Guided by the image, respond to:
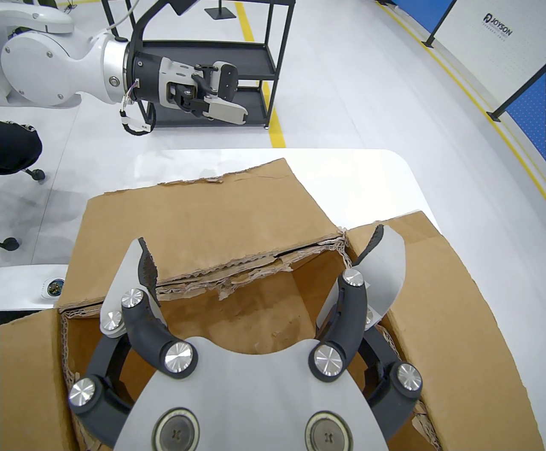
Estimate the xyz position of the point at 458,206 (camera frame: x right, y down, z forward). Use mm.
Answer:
(1345, -94, 1291)

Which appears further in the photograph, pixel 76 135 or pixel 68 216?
pixel 76 135

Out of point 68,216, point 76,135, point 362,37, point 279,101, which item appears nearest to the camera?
point 68,216

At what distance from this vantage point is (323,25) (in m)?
2.12

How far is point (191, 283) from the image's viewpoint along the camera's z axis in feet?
0.56

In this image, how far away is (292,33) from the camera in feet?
6.38

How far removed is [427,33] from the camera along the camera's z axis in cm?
237.8

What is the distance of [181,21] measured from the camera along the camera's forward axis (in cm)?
179.6

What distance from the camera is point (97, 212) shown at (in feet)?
0.67

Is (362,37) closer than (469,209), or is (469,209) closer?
(469,209)

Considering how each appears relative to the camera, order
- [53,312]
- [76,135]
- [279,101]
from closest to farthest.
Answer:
[53,312] → [76,135] → [279,101]

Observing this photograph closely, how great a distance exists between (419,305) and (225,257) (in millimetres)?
175

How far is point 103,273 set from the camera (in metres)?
0.16

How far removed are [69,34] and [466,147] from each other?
2.42 metres

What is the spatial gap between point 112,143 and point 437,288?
149.7 centimetres

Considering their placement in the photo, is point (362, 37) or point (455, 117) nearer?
point (455, 117)

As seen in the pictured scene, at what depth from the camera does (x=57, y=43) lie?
205 mm

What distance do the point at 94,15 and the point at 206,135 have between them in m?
1.90

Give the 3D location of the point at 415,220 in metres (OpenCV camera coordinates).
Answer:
(0.169, 0.000, 0.214)

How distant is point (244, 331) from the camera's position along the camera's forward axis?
28.2 centimetres

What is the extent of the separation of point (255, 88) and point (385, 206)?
58.12 inches

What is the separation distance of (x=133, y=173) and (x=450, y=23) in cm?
370.8

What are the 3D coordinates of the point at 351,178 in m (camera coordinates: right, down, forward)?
(0.187, -0.085, 0.417)
